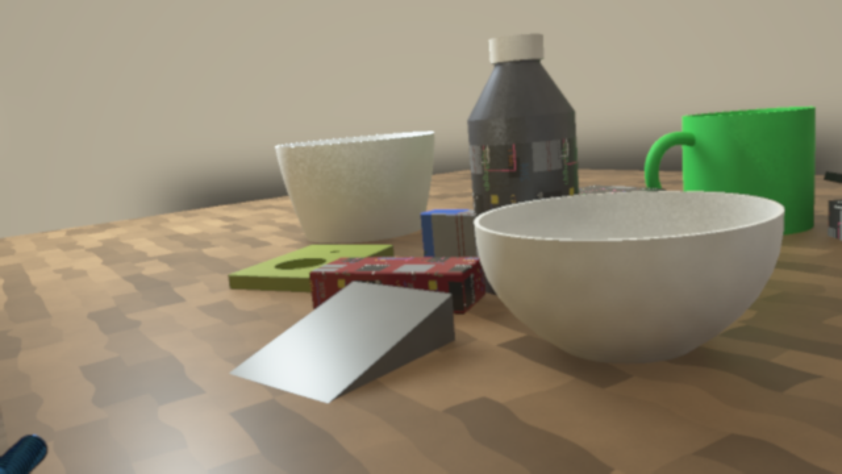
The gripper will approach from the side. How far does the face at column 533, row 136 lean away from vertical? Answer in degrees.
around 0°
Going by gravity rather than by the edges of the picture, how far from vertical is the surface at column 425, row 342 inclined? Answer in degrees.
around 0°
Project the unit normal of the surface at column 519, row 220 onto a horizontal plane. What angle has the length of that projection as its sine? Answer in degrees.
around 85°
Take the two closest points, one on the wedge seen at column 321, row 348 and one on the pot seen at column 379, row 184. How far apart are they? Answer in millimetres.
around 229 millimetres
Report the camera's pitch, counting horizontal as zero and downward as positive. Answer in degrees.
around 10°
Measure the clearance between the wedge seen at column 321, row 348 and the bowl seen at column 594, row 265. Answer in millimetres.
around 20 millimetres
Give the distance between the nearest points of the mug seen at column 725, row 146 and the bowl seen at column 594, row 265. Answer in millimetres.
around 163 millimetres
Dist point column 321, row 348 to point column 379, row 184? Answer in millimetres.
around 295 millimetres
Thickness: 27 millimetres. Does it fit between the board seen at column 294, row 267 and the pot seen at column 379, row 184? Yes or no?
yes
